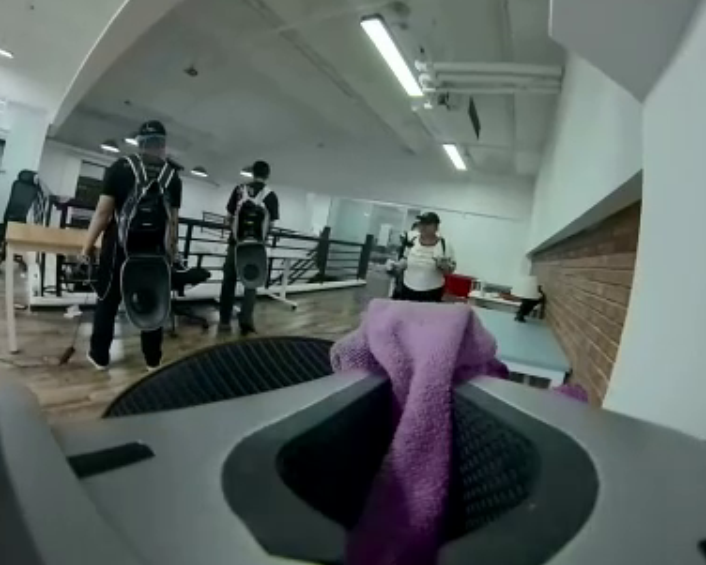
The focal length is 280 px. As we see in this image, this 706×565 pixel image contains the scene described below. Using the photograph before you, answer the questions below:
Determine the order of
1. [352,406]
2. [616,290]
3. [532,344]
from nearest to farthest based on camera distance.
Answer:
[352,406] < [616,290] < [532,344]

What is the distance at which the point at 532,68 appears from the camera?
5.288ft

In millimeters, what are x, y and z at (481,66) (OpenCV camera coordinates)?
(1057, -1900, 1856)

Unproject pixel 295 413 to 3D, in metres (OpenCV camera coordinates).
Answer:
(-0.016, 0.035, 0.077)

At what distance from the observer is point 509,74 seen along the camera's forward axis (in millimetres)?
1774

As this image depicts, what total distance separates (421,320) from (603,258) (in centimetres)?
126.9

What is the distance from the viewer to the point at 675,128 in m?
0.169

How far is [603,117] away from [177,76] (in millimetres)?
5278

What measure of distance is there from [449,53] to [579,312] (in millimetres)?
2719

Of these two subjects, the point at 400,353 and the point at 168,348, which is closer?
the point at 400,353

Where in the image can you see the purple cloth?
(412,391)

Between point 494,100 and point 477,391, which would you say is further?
point 494,100

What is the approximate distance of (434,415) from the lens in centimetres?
9.5

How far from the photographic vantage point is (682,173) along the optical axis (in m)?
0.167

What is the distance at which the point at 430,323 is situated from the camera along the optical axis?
108 mm

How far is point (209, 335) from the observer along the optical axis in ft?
9.511

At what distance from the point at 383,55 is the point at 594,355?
277.7cm

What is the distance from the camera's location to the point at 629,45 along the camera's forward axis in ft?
0.602
